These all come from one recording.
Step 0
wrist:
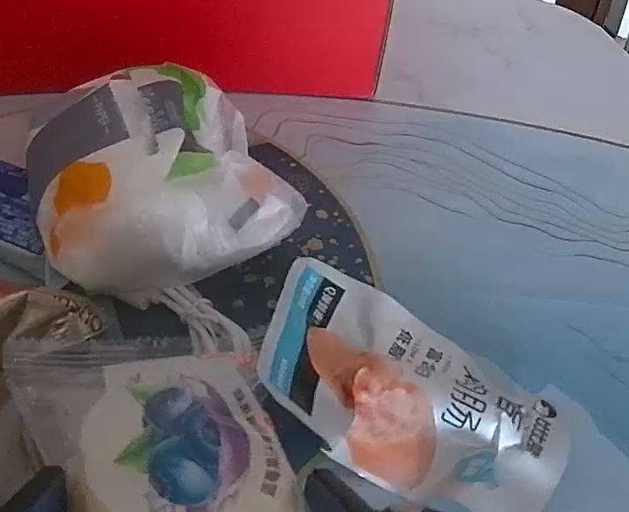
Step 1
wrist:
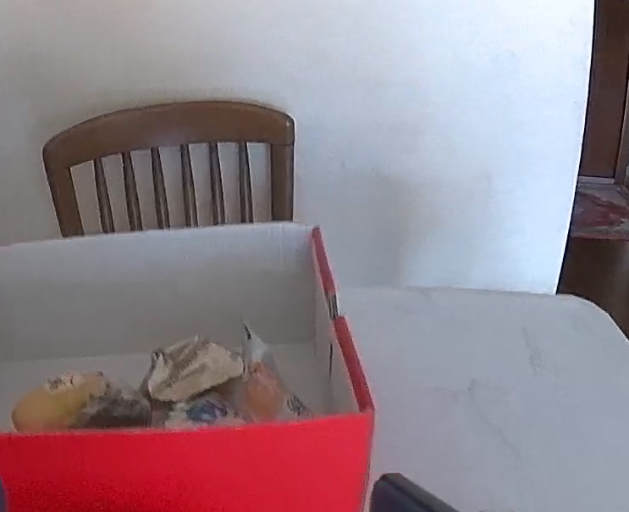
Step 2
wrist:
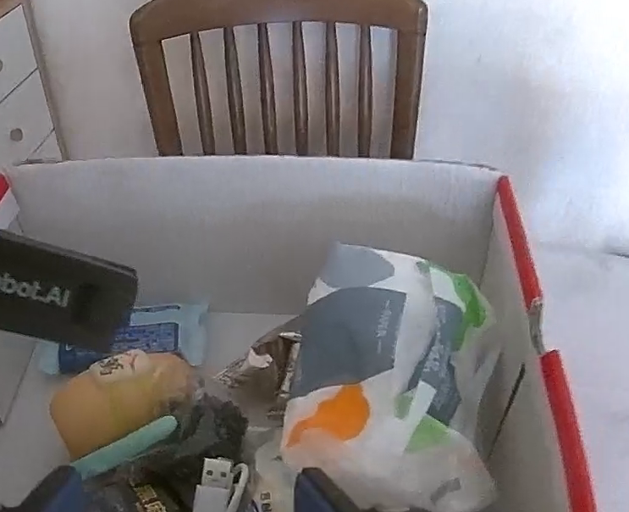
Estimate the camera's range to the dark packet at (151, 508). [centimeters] ~24.9 centimeters
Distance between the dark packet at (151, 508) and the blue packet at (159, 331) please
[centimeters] ~12.2 centimeters
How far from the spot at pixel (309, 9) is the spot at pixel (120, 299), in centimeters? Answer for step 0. ~18.0 centimeters
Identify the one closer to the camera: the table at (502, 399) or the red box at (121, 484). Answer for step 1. the red box
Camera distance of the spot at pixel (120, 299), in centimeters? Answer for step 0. ~20.9 centimeters
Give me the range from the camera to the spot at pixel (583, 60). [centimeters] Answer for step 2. ~95.5 centimeters
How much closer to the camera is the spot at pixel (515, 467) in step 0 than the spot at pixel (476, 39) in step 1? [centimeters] 95.2 centimeters
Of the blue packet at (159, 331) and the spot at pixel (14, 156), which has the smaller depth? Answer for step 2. the blue packet at (159, 331)
